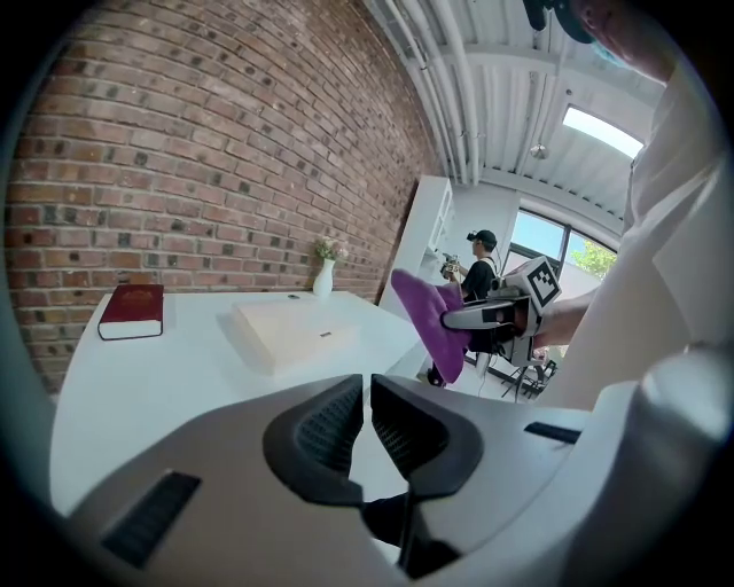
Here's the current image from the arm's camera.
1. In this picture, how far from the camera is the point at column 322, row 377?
0.387 m
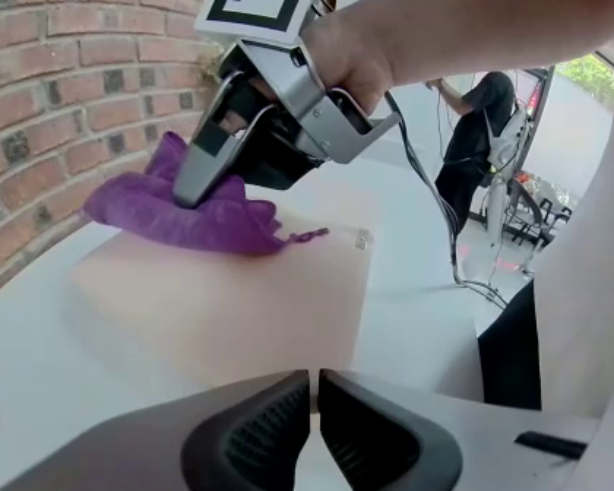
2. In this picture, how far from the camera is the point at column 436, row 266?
0.297 m
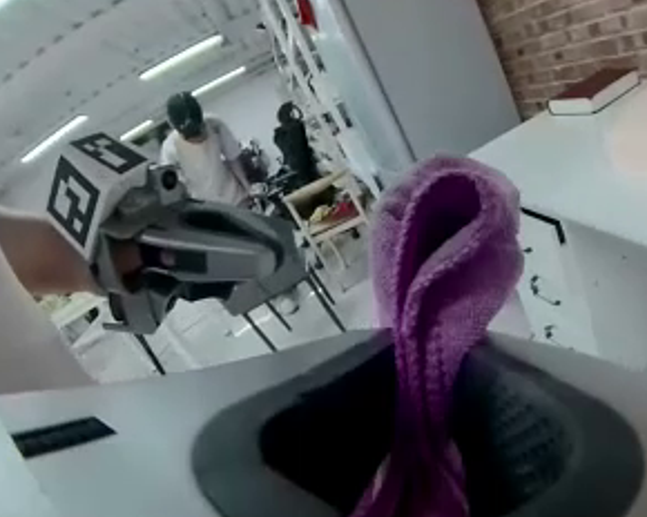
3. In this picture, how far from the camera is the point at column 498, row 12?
0.925 m
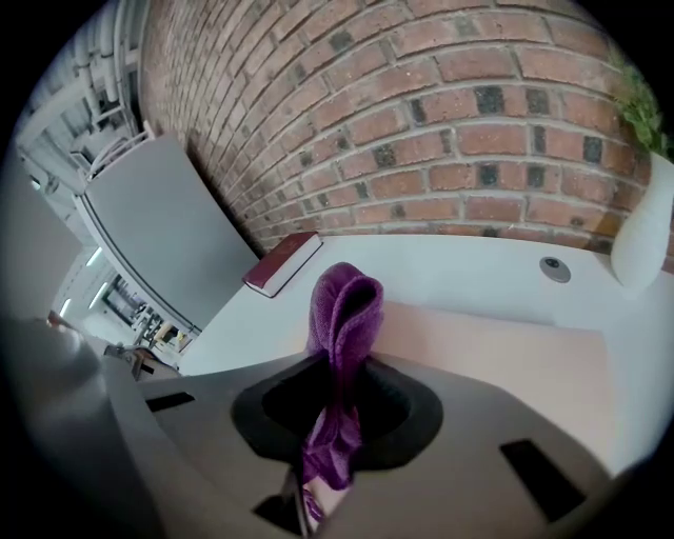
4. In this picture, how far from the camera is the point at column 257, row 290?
0.414 m
